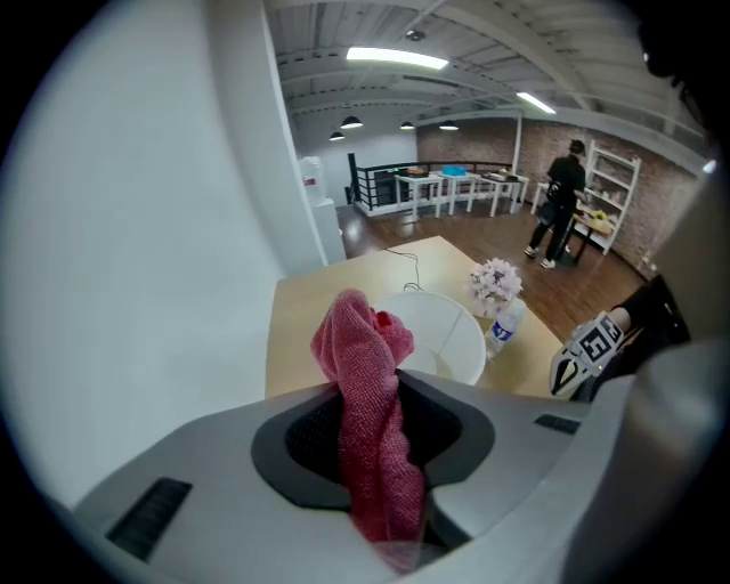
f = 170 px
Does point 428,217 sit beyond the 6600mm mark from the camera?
no
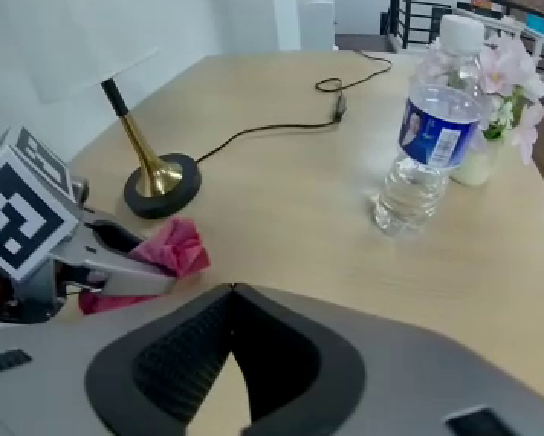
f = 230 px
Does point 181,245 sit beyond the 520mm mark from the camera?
no
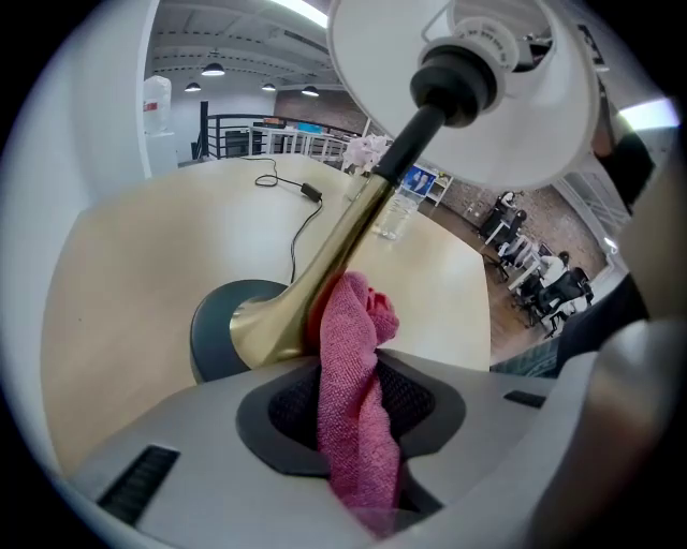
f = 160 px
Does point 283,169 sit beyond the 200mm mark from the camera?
yes
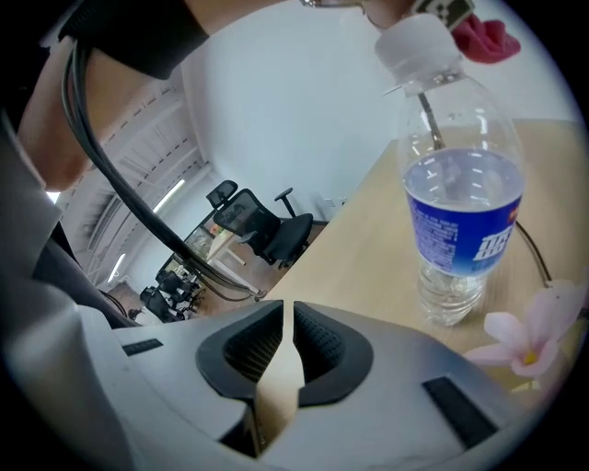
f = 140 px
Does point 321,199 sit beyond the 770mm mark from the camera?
yes
